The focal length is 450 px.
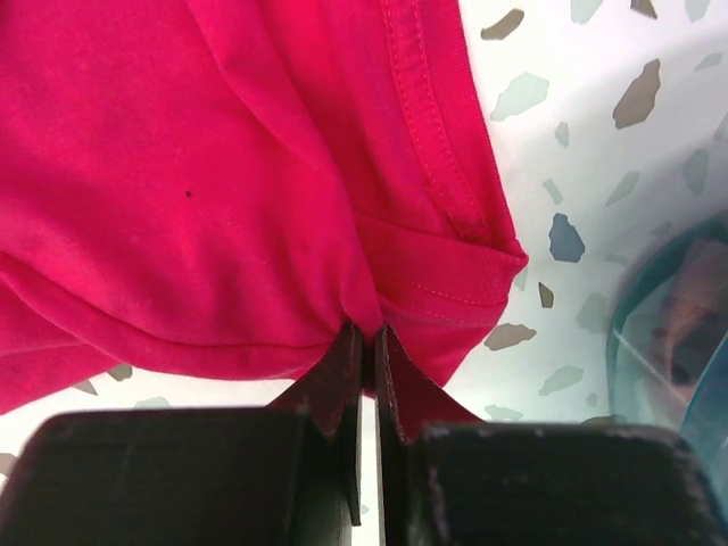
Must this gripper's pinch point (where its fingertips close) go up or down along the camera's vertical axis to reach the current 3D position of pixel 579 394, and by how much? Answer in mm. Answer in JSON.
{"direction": "down", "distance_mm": 33}

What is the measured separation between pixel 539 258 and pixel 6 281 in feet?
0.598

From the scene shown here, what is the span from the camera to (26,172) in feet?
0.437

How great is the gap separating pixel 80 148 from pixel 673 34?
0.191 metres

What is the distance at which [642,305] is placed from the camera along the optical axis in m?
0.171

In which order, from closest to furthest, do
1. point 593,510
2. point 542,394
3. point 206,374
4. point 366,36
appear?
point 593,510, point 366,36, point 206,374, point 542,394

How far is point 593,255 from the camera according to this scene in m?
0.172

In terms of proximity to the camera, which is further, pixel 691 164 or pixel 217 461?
pixel 691 164

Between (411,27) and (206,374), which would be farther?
(206,374)

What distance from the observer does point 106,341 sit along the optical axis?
147 millimetres

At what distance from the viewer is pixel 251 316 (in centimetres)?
15.7

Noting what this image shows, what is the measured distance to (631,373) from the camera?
0.553 feet

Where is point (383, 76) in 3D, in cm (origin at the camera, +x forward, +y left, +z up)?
(13.6, -0.3, 6.2)

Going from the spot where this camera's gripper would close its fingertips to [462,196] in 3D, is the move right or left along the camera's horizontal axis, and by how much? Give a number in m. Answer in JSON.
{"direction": "right", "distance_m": 0.031}

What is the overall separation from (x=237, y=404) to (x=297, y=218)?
0.301 ft

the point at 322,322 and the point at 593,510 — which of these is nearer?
the point at 593,510

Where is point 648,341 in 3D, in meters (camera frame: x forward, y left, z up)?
(0.155, -0.096, -0.022)

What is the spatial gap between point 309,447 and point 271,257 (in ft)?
0.382

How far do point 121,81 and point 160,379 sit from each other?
0.108 meters

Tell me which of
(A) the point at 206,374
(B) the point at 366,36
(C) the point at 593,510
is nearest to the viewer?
(C) the point at 593,510

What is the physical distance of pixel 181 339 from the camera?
0.153m

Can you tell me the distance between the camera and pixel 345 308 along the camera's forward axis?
0.155 meters

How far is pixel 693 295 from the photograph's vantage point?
0.146 meters

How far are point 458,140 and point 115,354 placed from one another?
0.134 meters

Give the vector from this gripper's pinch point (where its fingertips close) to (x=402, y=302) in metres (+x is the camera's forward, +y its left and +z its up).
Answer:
(0.009, -0.012, 0.010)

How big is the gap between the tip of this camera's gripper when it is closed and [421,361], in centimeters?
3.0

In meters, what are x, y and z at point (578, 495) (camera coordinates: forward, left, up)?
(0.030, -0.014, -0.015)
